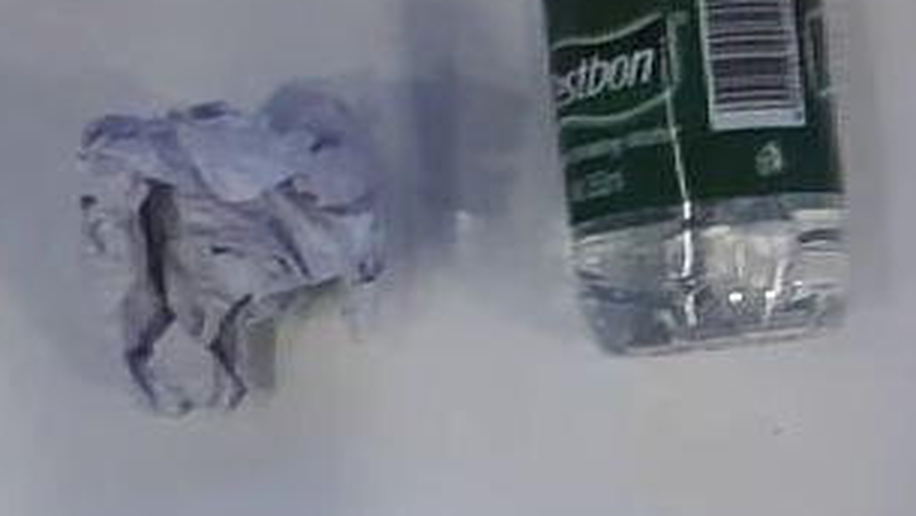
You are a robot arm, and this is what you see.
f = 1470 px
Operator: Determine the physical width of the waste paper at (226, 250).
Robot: Maybe 60 mm.
